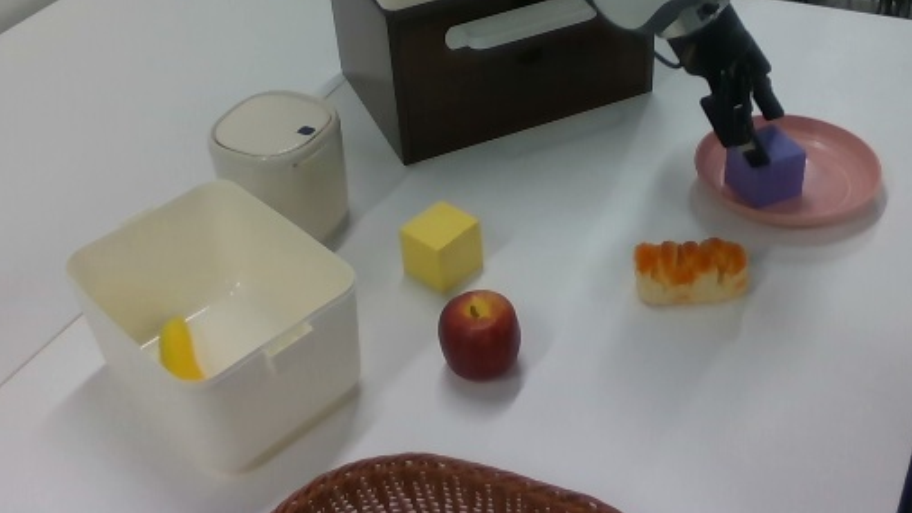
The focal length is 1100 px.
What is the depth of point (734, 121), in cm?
111.3
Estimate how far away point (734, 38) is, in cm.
112.2
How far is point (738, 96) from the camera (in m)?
1.14
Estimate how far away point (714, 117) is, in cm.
112.1
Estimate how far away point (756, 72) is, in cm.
117.8
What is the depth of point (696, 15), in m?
1.10
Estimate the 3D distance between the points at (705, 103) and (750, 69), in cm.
8.0
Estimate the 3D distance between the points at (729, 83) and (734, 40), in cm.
4.5
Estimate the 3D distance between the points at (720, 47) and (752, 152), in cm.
11.7
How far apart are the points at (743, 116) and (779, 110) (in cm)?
10.2
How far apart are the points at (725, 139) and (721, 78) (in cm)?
6.3
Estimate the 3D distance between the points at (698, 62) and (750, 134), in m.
0.09
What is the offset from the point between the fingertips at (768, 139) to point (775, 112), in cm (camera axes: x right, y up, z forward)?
1.7, 2.9, 2.9
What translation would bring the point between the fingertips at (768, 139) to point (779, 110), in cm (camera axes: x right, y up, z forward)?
2.0, 3.1, 2.6
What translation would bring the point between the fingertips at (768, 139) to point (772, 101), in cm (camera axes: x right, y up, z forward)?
1.1, 4.1, 2.3
